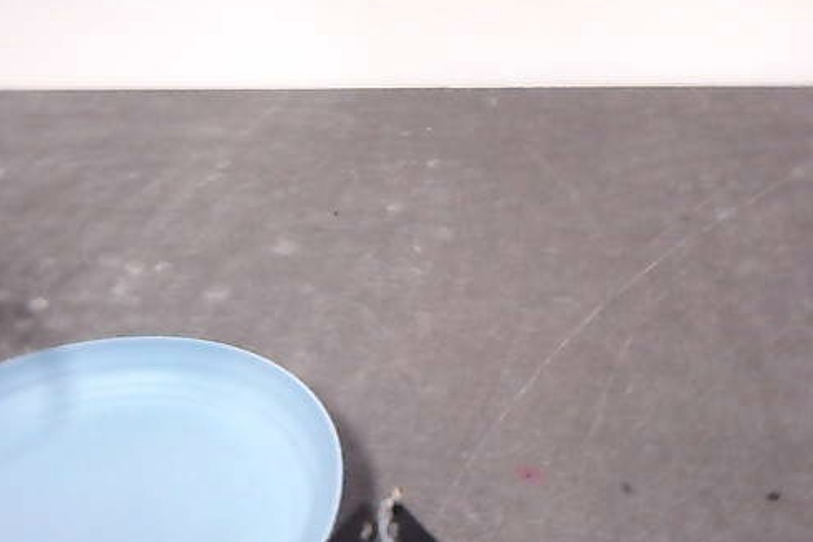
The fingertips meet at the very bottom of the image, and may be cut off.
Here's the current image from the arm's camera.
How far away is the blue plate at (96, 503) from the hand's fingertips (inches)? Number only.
7.9

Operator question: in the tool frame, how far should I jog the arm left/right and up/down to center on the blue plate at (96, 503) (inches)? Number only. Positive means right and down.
(-4.4, 3.2)

